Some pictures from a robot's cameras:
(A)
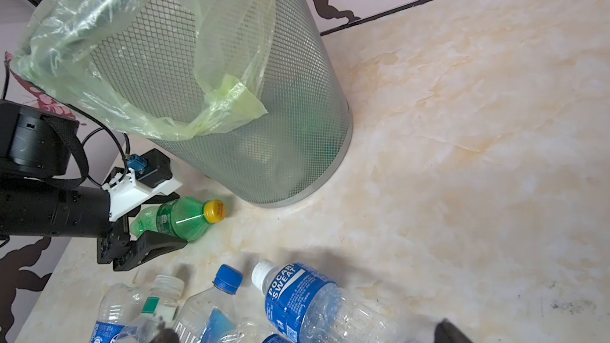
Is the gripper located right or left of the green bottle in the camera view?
right
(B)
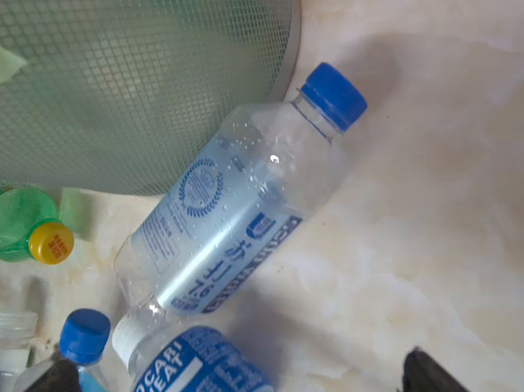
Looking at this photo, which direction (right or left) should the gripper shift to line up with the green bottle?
left
